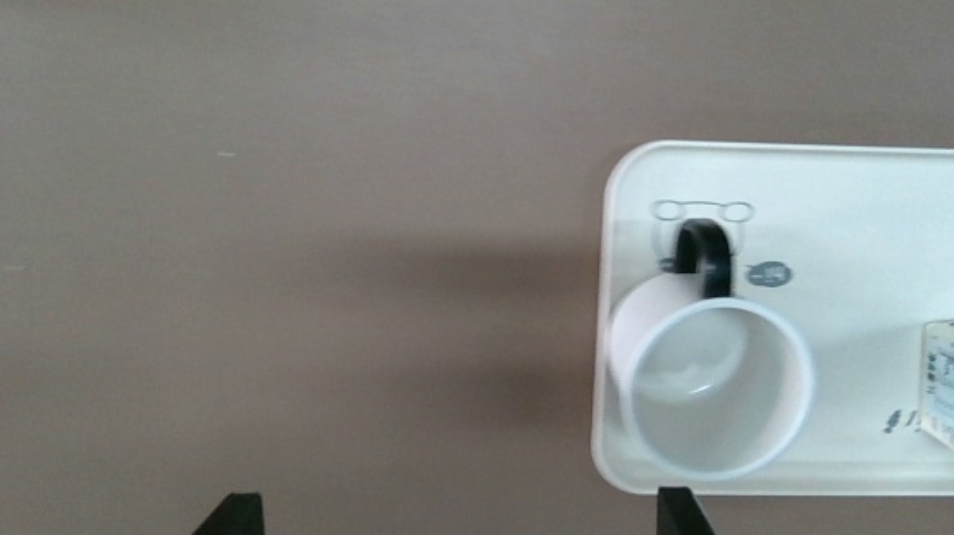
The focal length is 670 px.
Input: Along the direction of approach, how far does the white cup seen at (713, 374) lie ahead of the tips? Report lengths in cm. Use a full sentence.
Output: Only counting the approach direction, the white cup seen at (713, 374) is forward of the fingertip plane by 25.0 cm.
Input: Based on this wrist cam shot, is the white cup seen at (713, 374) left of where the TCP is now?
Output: no
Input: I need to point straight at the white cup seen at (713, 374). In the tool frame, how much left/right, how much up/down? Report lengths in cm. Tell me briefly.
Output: You'd move 13.9 cm right and 3.5 cm down.
